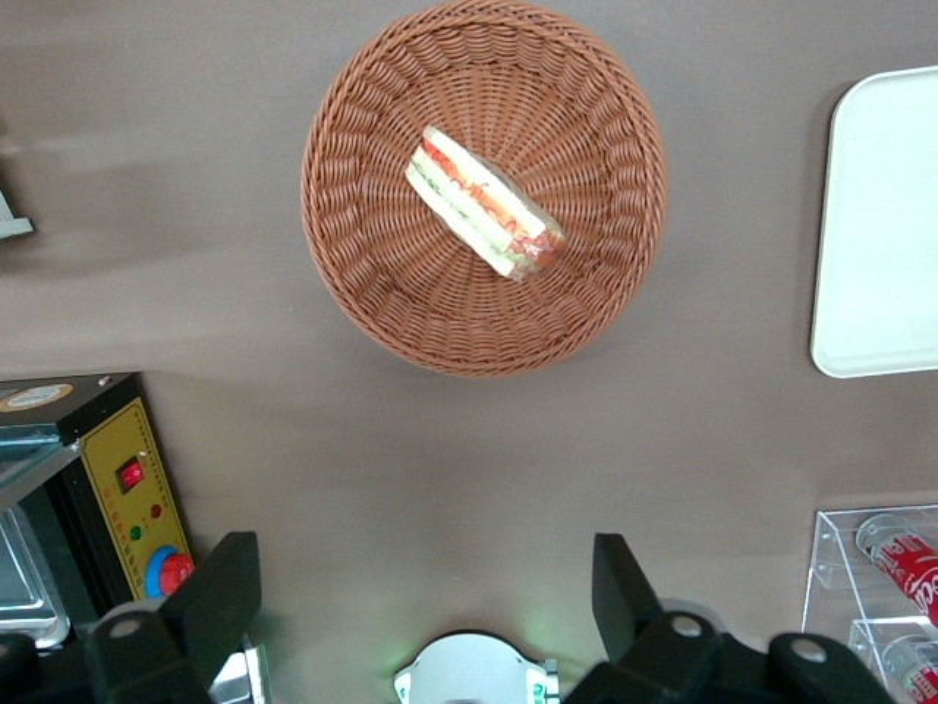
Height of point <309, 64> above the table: 0 inches.
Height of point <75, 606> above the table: 6 inches.
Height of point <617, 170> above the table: 1 inch.
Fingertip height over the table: 15 inches.
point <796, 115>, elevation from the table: 0 inches.
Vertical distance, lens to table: 21 inches.
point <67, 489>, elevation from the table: 5 inches.
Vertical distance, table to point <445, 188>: 3 inches.
